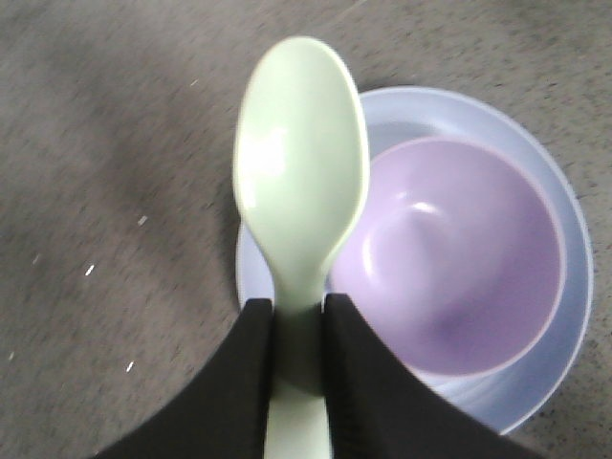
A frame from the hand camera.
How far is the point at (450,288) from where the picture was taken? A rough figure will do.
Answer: About 31 cm.
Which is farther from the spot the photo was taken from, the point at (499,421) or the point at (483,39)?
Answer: The point at (483,39).
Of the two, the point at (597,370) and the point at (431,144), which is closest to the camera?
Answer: The point at (431,144).
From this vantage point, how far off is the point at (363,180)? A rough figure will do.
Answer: About 12 cm.
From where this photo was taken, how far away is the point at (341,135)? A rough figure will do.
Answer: About 13 cm.
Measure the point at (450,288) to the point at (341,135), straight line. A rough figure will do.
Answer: About 22 cm.
